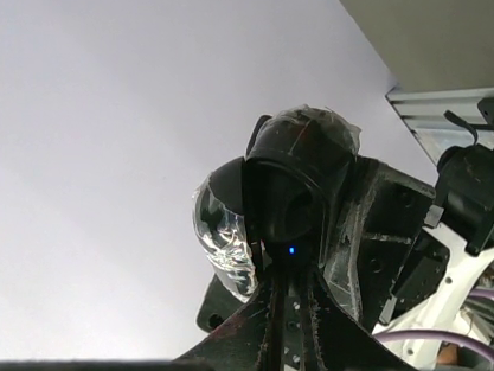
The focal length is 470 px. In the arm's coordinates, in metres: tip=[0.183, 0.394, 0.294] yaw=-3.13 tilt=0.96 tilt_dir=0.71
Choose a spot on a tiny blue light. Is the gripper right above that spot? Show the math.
Tiny blue light: pixel (290, 249)
Going straight down, the gripper lands at: (300, 268)
Offset right in the picture ≈ -0.006 m
Offset up in the picture ≈ 0.002 m
Picture right, in the arm's axes = (cos(yaw), sin(yaw)) = (cos(-3.13), sin(-3.13)) = (-1.000, -0.012)
Picture up, in the arm's axes = (-sin(yaw), cos(yaw)) = (0.012, -1.000)
Move = offset right · picture right + offset up · picture up = -0.006 · (-1.000, -0.012) + 0.002 · (0.012, -1.000) = (0.006, -0.002) m
Target = tip + move = (0.183, 0.394) + (0.006, -0.002) = (0.189, 0.392) m
Distance to move = √(0.006² + (-0.002)²) = 0.006 m
Lined up (within 0.02 m)? 0.006 < 0.02, so yes
